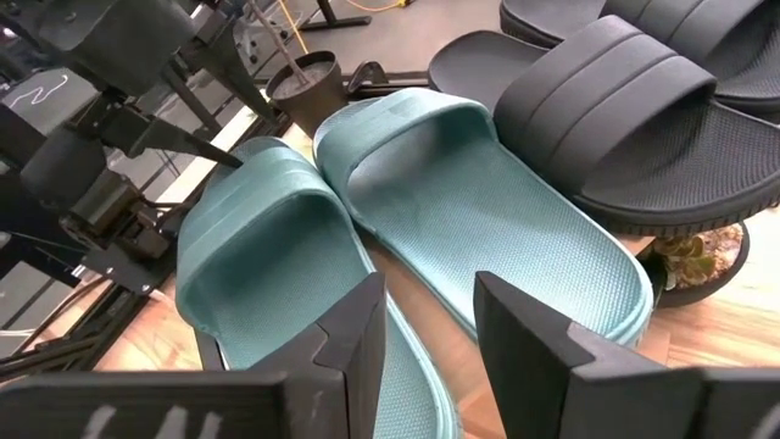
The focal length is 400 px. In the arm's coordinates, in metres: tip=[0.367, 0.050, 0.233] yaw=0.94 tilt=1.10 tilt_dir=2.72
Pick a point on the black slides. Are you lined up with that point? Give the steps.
Black slides: at (634, 111)
Where the gripper would land if lowered vertically: (491, 372)
Offset right in the picture ≈ 0.091 m
Offset up in the picture ≈ 0.109 m
Picture right, in the arm's axes = (cos(yaw), sin(yaw)) = (cos(0.94), sin(0.94)) = (0.590, 0.808)
Picture up, in the arm's axes = (-sin(yaw), cos(yaw)) = (-0.808, 0.590)
Move = offset right * picture right + offset up * picture up = 0.091 * (0.590, 0.808) + 0.109 * (-0.808, 0.590) = (-0.034, 0.138) m
Target = tip + move = (0.367, 0.050) + (-0.034, 0.138) = (0.333, 0.188) m
Length of the move = sqrt((-0.034)^2 + 0.138^2) = 0.142 m
Lined up (within 0.02 m)? 0.142 >= 0.02, so no
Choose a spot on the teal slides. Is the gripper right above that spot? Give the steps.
Teal slides: at (488, 232)
Where the gripper would land if lowered vertically: (491, 372)
Offset right in the picture ≈ 0.009 m
Offset up in the picture ≈ 0.074 m
Picture right, in the arm's axes = (cos(yaw), sin(yaw)) = (cos(0.94), sin(0.94)) = (0.590, 0.808)
Picture up, in the arm's axes = (-sin(yaw), cos(yaw)) = (-0.808, 0.590)
Move = offset right * picture right + offset up * picture up = 0.009 * (0.590, 0.808) + 0.074 * (-0.808, 0.590) = (-0.054, 0.051) m
Target = tip + move = (0.367, 0.050) + (-0.054, 0.051) = (0.313, 0.101) m
Length of the move = sqrt((-0.054)^2 + 0.051^2) = 0.074 m
Lined up (within 0.02 m)? 0.074 >= 0.02, so no
